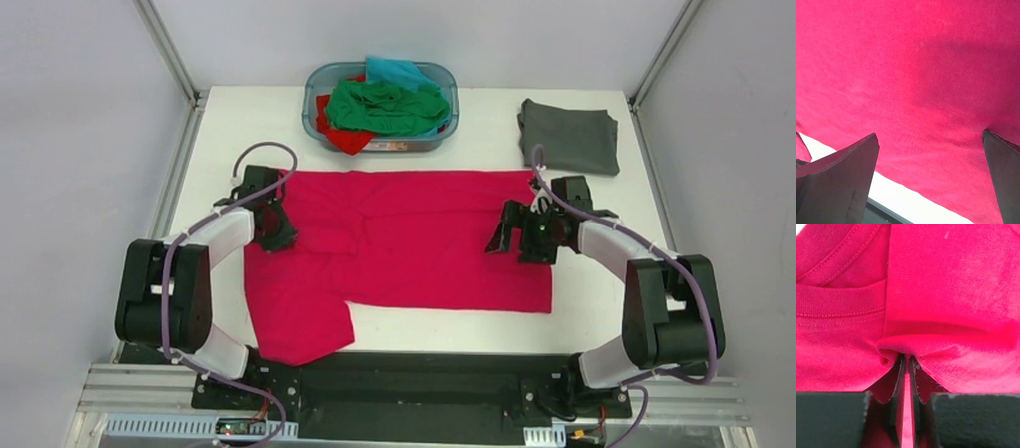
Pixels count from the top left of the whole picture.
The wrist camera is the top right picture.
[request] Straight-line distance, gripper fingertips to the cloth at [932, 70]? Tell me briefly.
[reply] 5.2 centimetres from the fingertips.
